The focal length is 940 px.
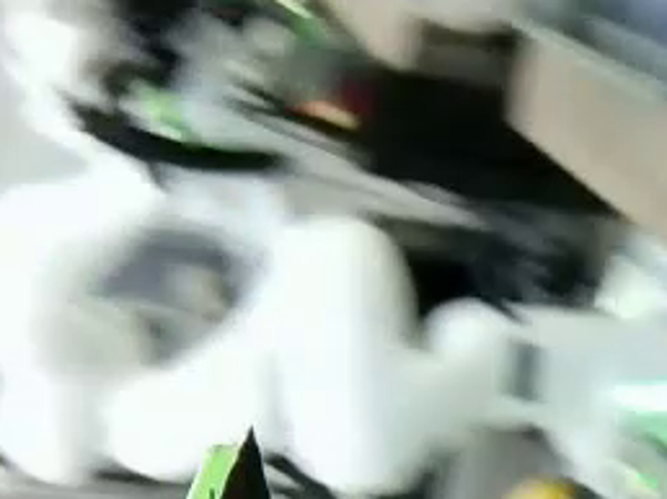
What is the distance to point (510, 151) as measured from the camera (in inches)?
80.67

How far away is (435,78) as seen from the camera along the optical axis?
1908 millimetres

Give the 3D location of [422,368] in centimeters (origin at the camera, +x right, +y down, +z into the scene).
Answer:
(7.4, 10.1, 79.9)

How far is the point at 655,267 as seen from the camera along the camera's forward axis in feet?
3.23

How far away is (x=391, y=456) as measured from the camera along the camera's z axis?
791 millimetres

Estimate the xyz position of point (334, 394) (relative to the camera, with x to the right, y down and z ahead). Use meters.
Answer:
(0.000, 0.120, 0.785)

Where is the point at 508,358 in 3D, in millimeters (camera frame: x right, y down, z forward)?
(154, 98, 836)

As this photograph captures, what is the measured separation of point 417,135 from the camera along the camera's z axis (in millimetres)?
1965

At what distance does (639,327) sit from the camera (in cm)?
90.5

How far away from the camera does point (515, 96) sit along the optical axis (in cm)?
197.4

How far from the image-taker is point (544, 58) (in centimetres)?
98.1

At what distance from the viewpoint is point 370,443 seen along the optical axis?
783mm
